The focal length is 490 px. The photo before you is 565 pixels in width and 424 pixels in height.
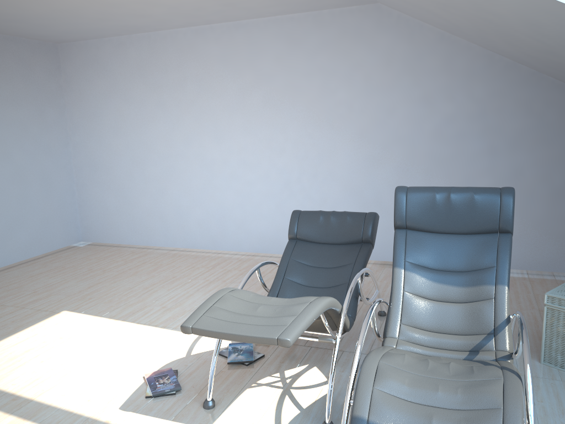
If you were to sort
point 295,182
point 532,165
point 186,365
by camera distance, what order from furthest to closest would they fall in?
1. point 295,182
2. point 532,165
3. point 186,365

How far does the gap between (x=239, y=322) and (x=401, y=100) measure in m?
3.69

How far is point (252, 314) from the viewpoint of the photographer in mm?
2697

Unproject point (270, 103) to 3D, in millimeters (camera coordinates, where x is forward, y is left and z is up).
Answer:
(5974, 152, 1324)

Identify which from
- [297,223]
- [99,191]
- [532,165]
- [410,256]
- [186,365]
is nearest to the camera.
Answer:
[410,256]

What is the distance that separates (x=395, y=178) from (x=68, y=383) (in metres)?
3.88

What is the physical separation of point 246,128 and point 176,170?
47.3 inches

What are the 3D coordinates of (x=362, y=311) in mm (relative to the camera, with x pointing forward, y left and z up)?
(4418, -725, -899)

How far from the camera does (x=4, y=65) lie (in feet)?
20.3

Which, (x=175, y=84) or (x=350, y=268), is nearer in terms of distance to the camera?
(x=350, y=268)

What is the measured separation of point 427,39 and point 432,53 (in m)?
0.16

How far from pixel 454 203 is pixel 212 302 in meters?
1.63

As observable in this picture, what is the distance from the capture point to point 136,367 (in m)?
3.56

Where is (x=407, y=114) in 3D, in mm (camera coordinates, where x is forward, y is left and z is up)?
(5410, -1382, 1083)

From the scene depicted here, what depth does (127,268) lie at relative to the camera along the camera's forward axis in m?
6.09

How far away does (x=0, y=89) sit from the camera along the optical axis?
20.1ft

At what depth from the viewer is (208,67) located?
6182 mm

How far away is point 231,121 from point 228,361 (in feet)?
11.5

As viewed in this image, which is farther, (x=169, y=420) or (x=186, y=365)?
(x=186, y=365)

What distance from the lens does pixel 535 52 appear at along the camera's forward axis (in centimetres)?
389

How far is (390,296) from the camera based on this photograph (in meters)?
3.04

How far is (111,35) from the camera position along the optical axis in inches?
257

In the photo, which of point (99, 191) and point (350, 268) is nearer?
point (350, 268)
